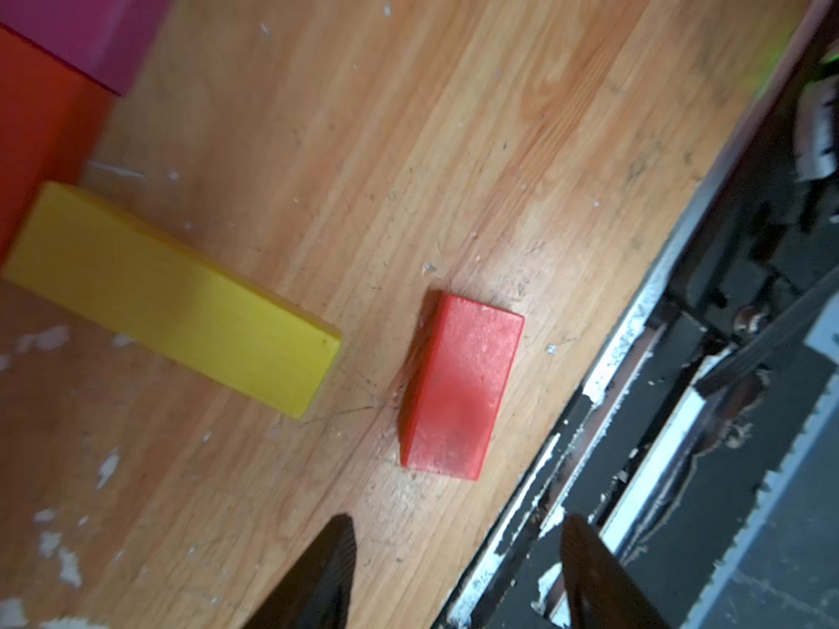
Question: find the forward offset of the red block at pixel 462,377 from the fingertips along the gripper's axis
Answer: 4.6 cm.

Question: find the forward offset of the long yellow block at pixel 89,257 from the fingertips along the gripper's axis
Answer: 4.0 cm.

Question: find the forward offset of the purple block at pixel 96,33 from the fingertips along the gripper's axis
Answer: 5.7 cm.

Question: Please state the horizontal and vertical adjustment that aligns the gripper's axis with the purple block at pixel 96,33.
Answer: The alignment correction needed for the purple block at pixel 96,33 in the gripper frame is 9.5 cm left and 10.7 cm up.

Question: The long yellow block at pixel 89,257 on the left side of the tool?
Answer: Yes.

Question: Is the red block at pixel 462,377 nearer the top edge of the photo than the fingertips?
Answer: Yes.

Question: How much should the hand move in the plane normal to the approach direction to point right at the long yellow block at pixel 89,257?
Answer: The gripper should go 10.4 cm left and 5.6 cm up.

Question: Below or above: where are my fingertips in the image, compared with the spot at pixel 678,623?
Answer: The fingertips appear above the spot at pixel 678,623 in the image.

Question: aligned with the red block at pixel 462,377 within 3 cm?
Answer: Yes.

